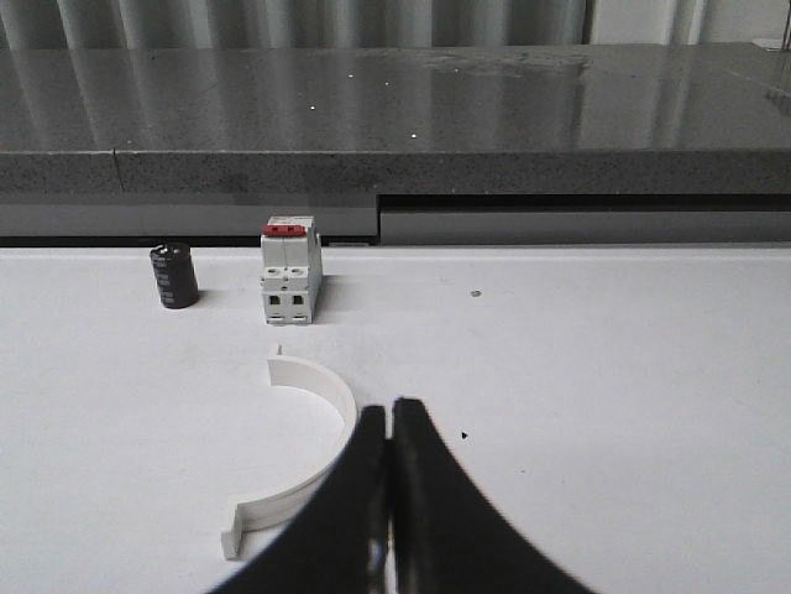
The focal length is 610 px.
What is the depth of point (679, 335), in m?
0.448
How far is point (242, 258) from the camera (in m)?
0.573
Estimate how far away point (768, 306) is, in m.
0.481
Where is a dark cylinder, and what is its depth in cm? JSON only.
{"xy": [171, 259], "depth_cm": 47.0}
